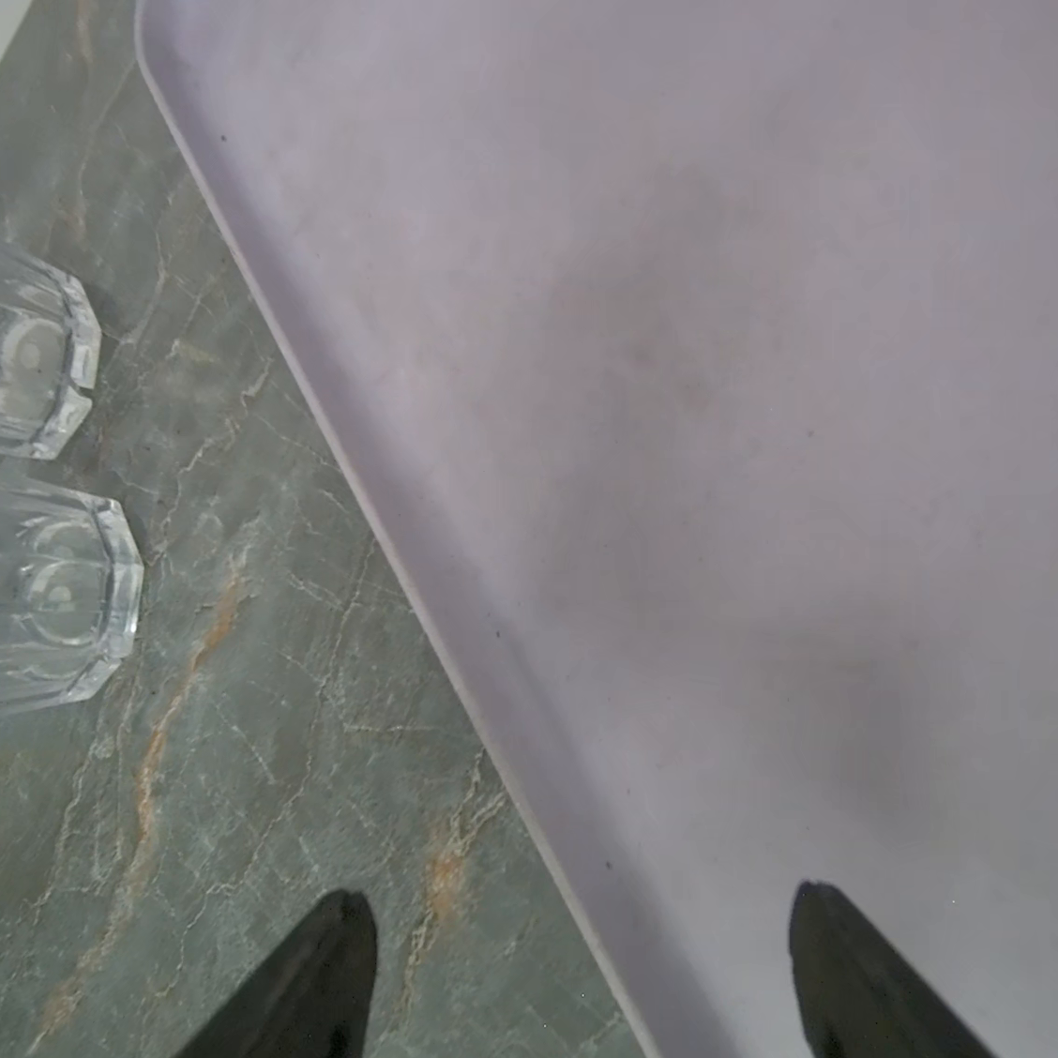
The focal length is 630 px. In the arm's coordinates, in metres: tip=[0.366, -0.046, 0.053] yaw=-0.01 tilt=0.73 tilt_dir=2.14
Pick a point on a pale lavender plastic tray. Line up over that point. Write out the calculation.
Pale lavender plastic tray: at (902, 377)
Going straight down, the gripper lands at: (655, 843)
Error right in the image ~ 0.050 m
Error up in the image ~ 0.084 m
Image right, in the arm's axes = (cos(yaw), sin(yaw)) = (cos(-0.01), sin(-0.01)) = (1.000, -0.010)
Image up, in the arm's axes = (-sin(yaw), cos(yaw)) = (0.010, 1.000)
Move = error right * image right + error up * image up = 0.050 * (1.000, -0.010) + 0.084 * (0.010, 1.000) = (0.051, 0.084) m
New position = tip + move = (0.366, -0.046) + (0.051, 0.084) = (0.417, 0.038) m
Length of the move = sqrt(0.051**2 + 0.084**2) = 0.098 m
Lined up to begin with (within 0.02 m)? 0.098 >= 0.02, so no
